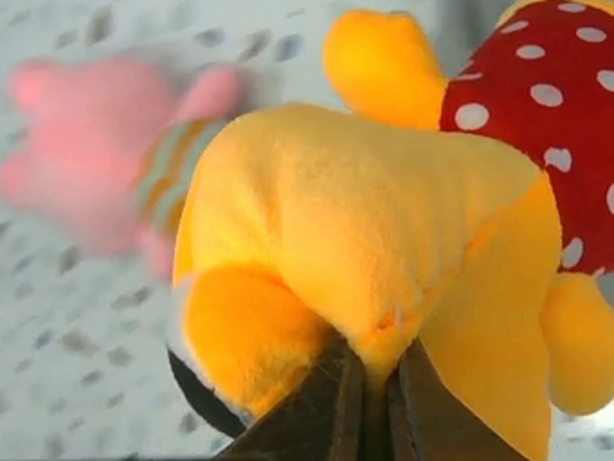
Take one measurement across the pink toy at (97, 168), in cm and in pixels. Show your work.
Physical span: about 10.9 cm
Edges: (73, 237), (136, 61)
Apparent span = sqrt((136 - 73)^2 + (237 - 61)^2) = 187 px
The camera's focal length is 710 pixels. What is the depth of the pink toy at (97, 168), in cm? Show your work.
Depth = focal length * physical span / apparent span = 710 * 10.9 / 187 = 41.4 cm
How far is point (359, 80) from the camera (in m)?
0.195
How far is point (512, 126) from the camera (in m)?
0.170
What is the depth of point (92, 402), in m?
0.501
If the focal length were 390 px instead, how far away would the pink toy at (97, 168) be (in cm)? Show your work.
Depth = focal length * physical span / apparent span = 390 * 10.9 / 187 = 22.7 cm
